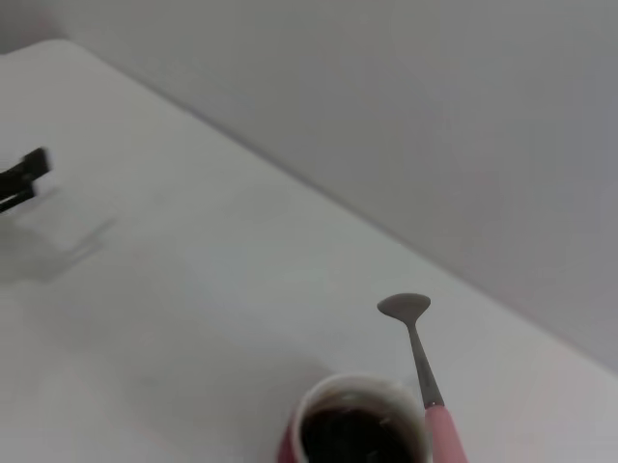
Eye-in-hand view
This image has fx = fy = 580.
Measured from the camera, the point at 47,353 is 428 millimetres away.
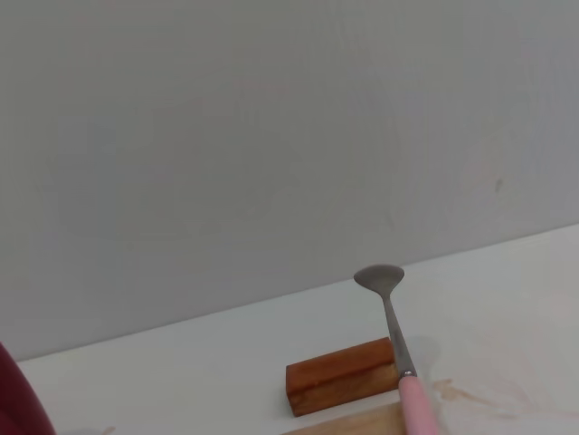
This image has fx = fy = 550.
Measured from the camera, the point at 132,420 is 341 millimetres away.
